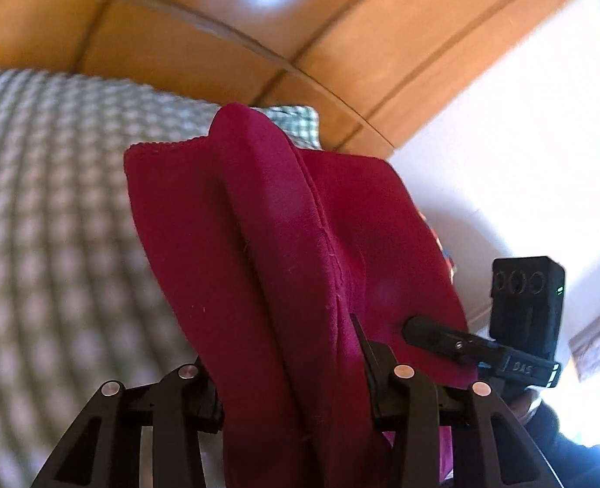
**Question:** whether the spot at column 143, row 110 is farther from the viewer than the spot at column 382, row 89
(yes/no)
**Answer:** No.

**Question:** What distance is the spot at column 152, row 406 from the camera at? I need it in inches.
**Answer:** Approximately 2.4 in.

**Question:** closer to camera: the spot at column 414, row 322 or the spot at column 412, row 54?
**Answer:** The spot at column 414, row 322.

**Question:** Give an estimate of the distance between the spot at column 216, row 359 and the spot at column 328, row 436. I need it in inches.
**Answer:** Approximately 1.6 in.

**Question:** what depth is the spot at column 328, row 436 at
I need it in inches.
**Answer:** Approximately 2.5 in.

**Question:** Depth to the spot at column 216, row 359, please. I need it in inches.
**Answer:** Approximately 2.8 in.

